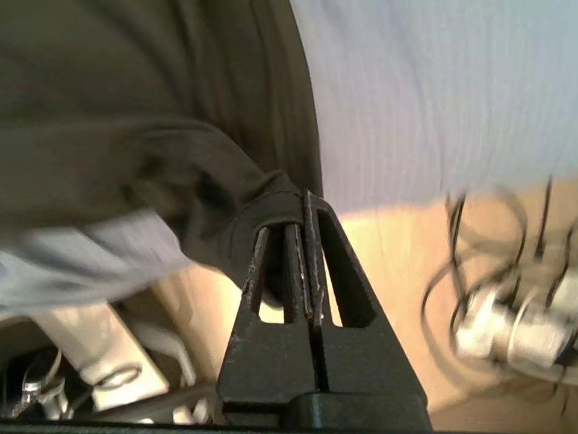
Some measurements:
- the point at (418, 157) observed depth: 22.9 cm
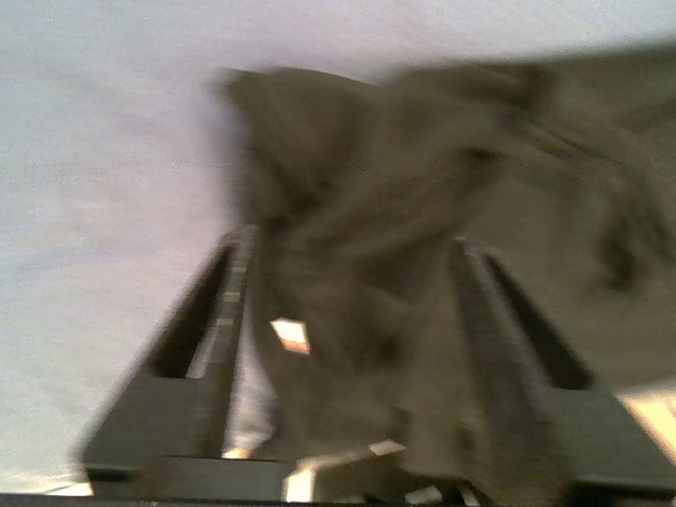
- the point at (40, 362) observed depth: 20.1 cm
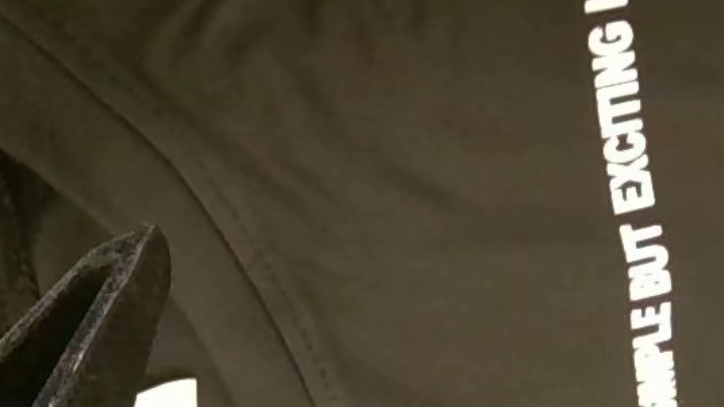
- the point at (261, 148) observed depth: 16.4 cm
